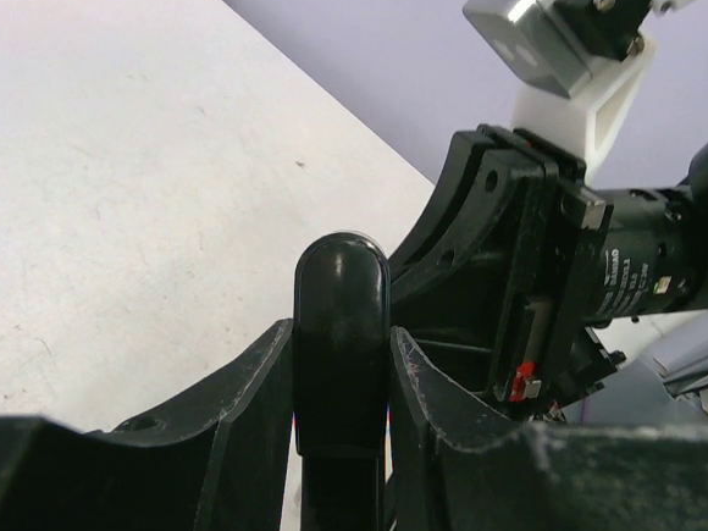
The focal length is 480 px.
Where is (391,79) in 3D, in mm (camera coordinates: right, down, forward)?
(59, -293, 766)

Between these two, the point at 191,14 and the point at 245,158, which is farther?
the point at 191,14

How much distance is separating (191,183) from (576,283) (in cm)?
46.6

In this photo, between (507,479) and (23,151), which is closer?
(507,479)

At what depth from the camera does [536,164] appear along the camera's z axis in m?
0.164

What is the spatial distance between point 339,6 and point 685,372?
77.0 cm

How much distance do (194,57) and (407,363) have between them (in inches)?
27.34

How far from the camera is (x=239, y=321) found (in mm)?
466

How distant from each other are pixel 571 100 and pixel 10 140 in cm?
51.6

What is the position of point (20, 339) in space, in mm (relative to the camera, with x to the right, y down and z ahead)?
(-260, 58, 370)

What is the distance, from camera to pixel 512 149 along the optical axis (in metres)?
0.178

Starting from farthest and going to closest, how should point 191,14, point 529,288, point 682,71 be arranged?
point 191,14 > point 682,71 > point 529,288

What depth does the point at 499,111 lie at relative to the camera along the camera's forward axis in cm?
70.7

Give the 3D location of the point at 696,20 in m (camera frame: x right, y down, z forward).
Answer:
(0.392, -0.281, 0.550)

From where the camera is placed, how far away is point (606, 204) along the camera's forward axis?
153mm

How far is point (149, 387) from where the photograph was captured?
392 mm

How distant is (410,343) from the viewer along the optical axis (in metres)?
0.127

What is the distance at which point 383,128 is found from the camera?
81.3cm

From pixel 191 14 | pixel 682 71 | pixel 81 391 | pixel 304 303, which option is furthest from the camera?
pixel 191 14

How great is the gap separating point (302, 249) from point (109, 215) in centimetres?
20.3

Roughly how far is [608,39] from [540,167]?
0.041m

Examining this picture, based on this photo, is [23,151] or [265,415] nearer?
[265,415]

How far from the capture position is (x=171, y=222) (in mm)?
498
